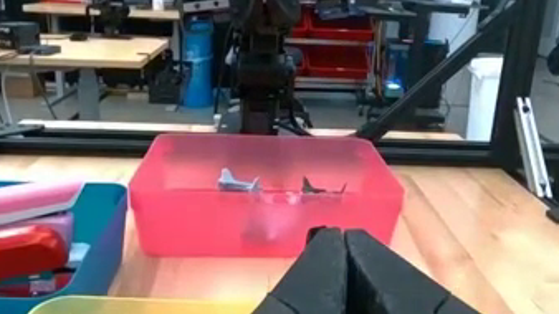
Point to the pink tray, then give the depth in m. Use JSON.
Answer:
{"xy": [265, 197], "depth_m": 0.477}

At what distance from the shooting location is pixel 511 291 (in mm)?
460

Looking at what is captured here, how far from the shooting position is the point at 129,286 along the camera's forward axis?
44.6cm

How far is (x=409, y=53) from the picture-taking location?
4.19 m

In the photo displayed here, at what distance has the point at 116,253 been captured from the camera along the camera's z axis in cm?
44.8

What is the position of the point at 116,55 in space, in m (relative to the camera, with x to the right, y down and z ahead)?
(-0.621, -0.389, 2.070)

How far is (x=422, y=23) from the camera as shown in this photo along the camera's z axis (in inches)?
159.11

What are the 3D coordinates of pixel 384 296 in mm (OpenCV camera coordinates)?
(15, 19, 73)

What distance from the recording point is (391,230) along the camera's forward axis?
499 millimetres

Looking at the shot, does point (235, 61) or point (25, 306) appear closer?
point (25, 306)

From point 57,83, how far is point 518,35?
10.889ft

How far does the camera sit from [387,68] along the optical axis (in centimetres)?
426.4

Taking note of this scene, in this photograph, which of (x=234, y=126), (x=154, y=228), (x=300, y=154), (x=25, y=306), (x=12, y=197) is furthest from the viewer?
(x=234, y=126)

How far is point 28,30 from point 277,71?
1.75 m

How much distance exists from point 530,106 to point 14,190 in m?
0.65

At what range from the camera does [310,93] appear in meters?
4.28

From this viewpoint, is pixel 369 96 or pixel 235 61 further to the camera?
pixel 369 96

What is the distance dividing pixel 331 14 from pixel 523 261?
32.7cm
